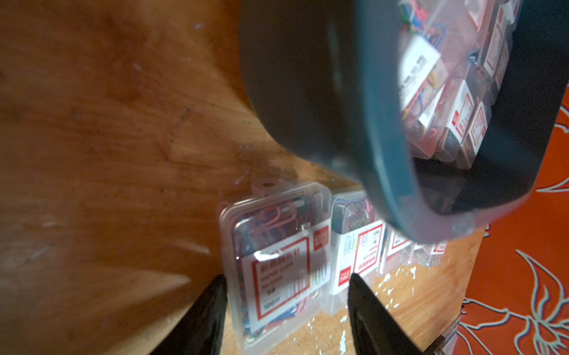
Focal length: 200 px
distance from camera to the spot at pixel (148, 290), in cm? Format: JSON
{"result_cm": 8}

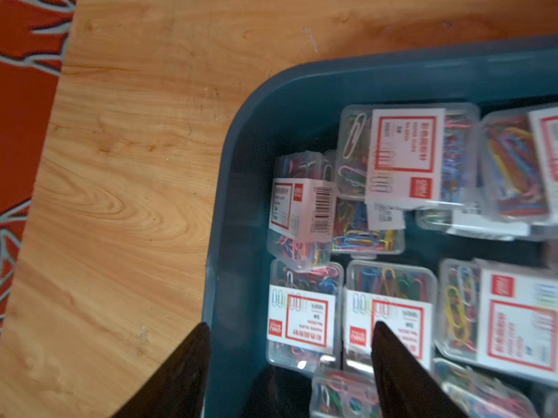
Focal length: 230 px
distance from camera to the spot at pixel (241, 401), in cm? Format: JSON
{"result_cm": 16}

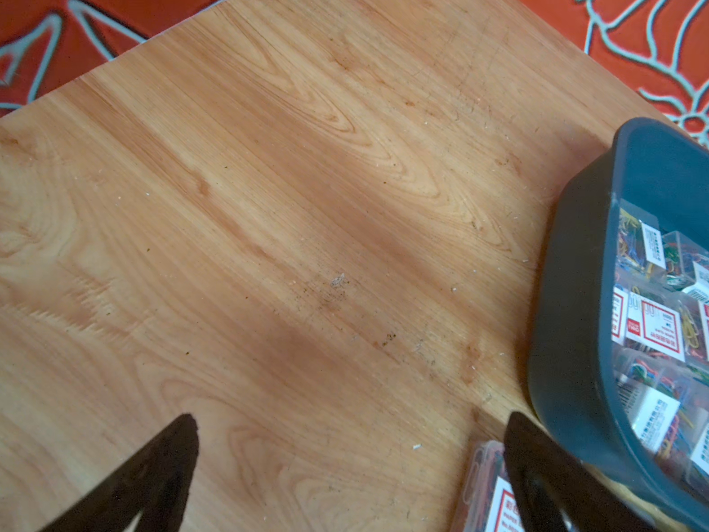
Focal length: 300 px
distance from camera to the spot at pixel (494, 238), in cm? Format: JSON
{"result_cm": 25}

